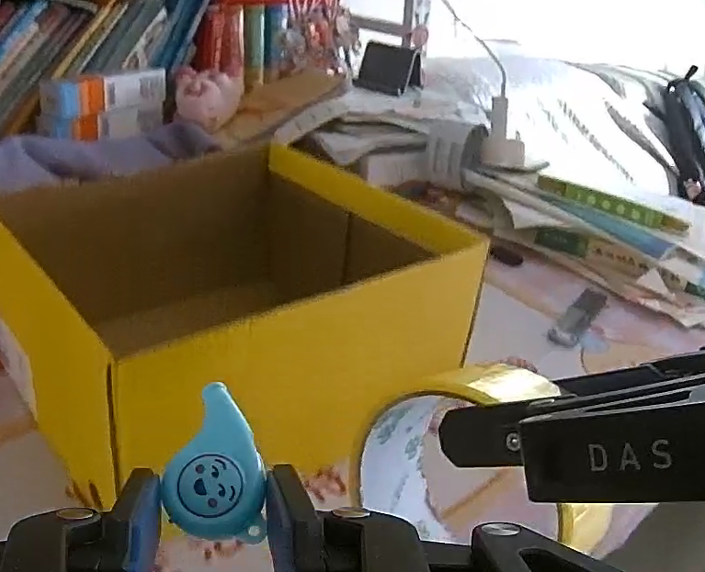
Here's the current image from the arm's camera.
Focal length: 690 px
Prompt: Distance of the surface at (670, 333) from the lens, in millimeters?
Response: Approx. 588 mm.

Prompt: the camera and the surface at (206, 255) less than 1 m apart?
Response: Yes.

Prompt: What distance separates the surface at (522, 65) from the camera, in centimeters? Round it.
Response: Approx. 143 cm.

